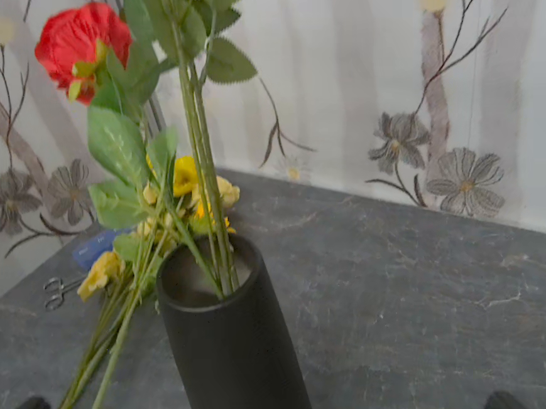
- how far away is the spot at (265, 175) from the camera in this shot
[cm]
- ~79.8 centimeters
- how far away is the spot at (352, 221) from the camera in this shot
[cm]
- ~66.2 centimeters
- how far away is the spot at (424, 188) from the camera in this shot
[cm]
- ~64.3 centimeters
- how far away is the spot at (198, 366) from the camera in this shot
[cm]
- ~28.3 centimeters
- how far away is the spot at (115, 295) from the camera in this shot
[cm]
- ~54.6 centimeters
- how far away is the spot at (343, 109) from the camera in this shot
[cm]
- ~64.4 centimeters
